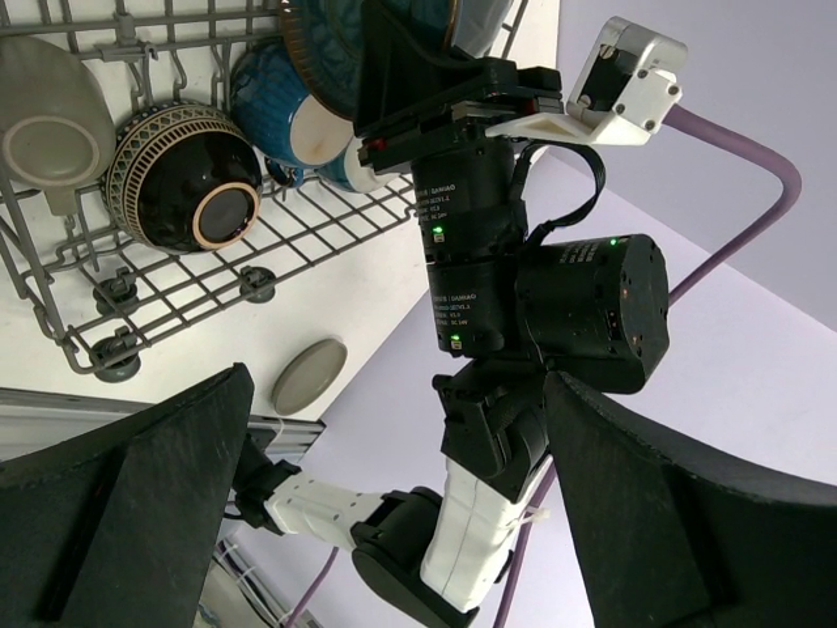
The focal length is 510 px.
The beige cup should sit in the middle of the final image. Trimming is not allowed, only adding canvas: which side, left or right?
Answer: Left
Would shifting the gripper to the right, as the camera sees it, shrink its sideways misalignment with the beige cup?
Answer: No
